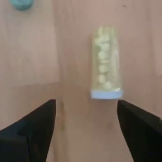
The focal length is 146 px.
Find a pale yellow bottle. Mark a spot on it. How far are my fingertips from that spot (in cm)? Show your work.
Where the fingertips would meet: at (90, 106), depth ≈ 10.9 cm
Pale yellow bottle: at (105, 63), depth ≈ 14.3 cm
Ahead = object depth - fingertip depth = 14.3 - 10.9 = 3.4 cm
Right of the fingertips ≈ 1.9 cm
Down from the fingertips ≈ -3.6 cm
Total distance = √(ahead² + right² + down²) = √(3.4² + 1.9² + (-3.6)²) = 5.3 cm
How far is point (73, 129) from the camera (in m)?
0.144
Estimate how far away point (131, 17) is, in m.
0.143
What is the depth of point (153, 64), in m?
0.144
